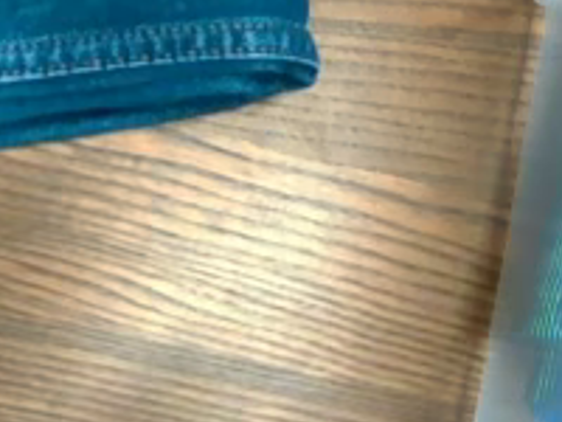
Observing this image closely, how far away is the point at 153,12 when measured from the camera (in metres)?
0.257

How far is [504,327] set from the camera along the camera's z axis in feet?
1.069

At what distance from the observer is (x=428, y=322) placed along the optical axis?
1.073ft

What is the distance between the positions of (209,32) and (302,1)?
1.44 inches

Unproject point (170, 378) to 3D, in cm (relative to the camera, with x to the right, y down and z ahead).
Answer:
(-3.7, 5.4, 30.6)

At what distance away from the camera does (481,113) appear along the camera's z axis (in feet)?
1.115

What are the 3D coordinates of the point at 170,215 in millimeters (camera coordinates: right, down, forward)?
(-38, 1, 311)

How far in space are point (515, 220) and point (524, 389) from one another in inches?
2.48

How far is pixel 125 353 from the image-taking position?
30.3 cm

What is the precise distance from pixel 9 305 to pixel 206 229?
0.226ft

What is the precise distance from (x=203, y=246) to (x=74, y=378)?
0.197 feet

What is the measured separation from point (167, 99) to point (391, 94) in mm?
87

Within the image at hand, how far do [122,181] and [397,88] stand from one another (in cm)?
10.5

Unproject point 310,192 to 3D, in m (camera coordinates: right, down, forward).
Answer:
(0.010, -0.007, 0.323)

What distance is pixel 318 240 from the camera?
0.322 metres

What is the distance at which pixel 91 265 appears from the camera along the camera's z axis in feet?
0.997

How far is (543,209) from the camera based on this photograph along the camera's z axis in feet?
1.014

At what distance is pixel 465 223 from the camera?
334 millimetres
